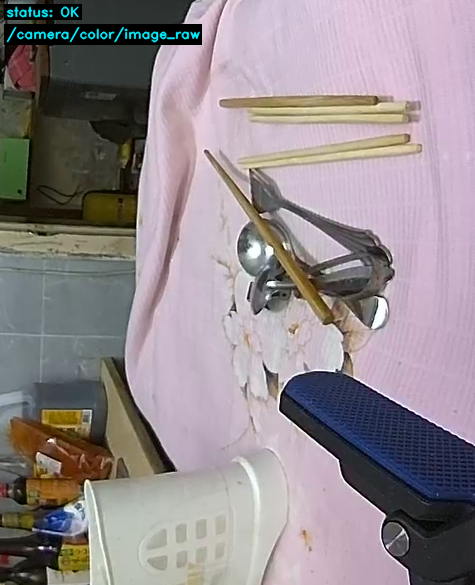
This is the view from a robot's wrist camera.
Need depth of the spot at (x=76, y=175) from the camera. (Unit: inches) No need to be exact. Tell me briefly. Around 83 inches.
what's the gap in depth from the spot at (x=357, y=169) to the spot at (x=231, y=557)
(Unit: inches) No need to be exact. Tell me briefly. Just about 3 inches.
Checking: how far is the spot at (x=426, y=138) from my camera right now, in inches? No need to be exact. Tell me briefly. Maybe 9 inches.
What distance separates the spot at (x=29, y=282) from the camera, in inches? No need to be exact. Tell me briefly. 37 inches from the camera.
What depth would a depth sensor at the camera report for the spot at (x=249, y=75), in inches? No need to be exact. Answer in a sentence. I'd estimate 15 inches.
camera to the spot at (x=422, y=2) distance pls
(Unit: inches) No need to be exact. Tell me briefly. Estimated at 8 inches.
